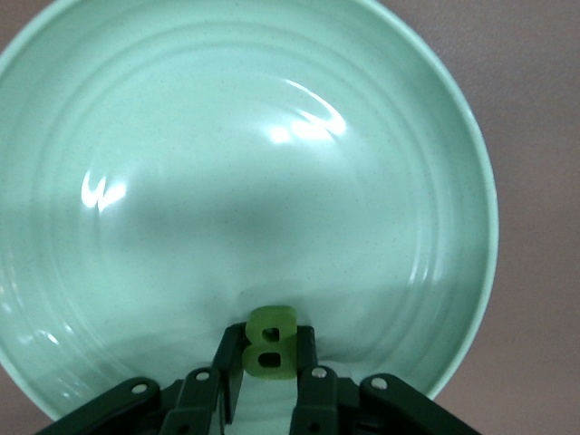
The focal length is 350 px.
[INFO] the mint green plate at <227, 163> depth (from camera): 0.144 meters
[INFO] nearest to cam (the surface at <410, 297>|the surface at <488, 223>): the surface at <488, 223>
[INFO] closer to viewer the surface at <475, 216> vs the surface at <165, 228>: the surface at <475, 216>
[INFO] direct distance the mint green plate at <227, 163>–the surface at <236, 143>: 0.009 meters
